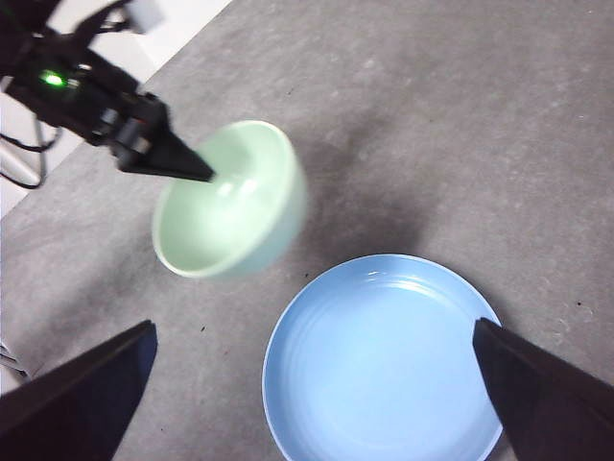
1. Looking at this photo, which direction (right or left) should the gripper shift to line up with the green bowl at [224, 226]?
left
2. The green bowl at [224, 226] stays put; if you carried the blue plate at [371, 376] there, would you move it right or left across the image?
left
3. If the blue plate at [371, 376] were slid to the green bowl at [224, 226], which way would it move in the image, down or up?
up
